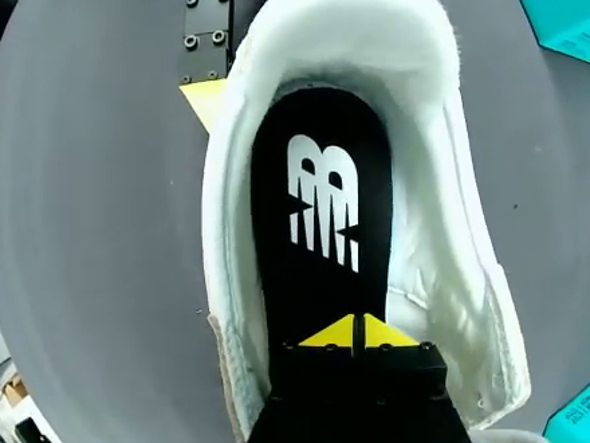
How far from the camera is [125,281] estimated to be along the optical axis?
16.5 cm

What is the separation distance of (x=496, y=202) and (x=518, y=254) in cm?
4.7

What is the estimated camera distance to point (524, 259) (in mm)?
159

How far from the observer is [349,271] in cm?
12.2

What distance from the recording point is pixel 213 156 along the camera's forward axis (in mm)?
68

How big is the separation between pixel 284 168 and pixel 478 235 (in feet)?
0.253

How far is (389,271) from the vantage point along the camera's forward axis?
12.2 centimetres

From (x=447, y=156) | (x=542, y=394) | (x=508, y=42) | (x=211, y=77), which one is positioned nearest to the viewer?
(x=447, y=156)

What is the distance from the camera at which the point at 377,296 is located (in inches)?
4.87

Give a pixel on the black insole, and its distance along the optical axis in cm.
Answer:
(322, 192), 11.6 cm

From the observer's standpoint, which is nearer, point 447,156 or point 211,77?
point 447,156

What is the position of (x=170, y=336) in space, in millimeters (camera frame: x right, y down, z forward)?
(-87, 75, 167)

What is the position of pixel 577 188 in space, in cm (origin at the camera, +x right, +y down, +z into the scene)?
(24.3, -2.8, 15.2)

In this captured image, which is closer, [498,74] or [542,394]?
[498,74]

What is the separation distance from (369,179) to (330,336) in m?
0.065

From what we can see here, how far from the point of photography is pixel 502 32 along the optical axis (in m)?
0.144

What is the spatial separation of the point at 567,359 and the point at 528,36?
1.102ft

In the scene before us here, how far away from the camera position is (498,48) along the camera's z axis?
5.74 inches
